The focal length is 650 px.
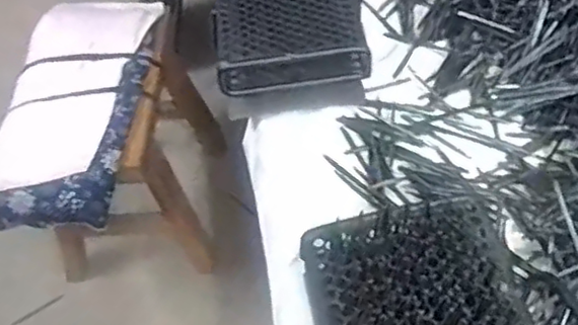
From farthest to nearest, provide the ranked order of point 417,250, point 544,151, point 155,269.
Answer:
point 155,269, point 544,151, point 417,250

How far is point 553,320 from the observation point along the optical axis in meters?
0.512

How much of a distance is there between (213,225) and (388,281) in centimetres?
75.1

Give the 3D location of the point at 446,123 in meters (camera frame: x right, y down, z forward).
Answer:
(0.162, -0.040, 0.658)

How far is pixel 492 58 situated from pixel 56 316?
0.818m

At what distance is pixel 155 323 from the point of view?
1090 millimetres

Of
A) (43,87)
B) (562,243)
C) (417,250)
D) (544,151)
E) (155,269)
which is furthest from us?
(155,269)

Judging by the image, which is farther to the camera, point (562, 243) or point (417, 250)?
point (562, 243)

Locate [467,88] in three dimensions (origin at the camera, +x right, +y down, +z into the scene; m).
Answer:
(0.191, -0.079, 0.682)

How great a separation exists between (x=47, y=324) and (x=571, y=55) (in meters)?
0.902

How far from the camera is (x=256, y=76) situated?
2.121 feet

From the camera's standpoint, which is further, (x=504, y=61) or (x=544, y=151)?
(x=504, y=61)

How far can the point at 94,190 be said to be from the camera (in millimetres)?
869

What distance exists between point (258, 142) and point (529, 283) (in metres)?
0.323

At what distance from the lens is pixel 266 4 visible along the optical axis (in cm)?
66.8

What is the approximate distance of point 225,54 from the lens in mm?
632

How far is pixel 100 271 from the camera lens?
3.727 feet

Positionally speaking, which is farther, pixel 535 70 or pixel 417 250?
pixel 535 70

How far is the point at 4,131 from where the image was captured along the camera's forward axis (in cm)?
93.7

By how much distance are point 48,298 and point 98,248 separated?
11.4cm

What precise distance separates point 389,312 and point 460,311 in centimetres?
4.9

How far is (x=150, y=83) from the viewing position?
3.233 ft

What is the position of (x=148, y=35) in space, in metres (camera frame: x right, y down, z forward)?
(-0.212, -0.192, 1.021)
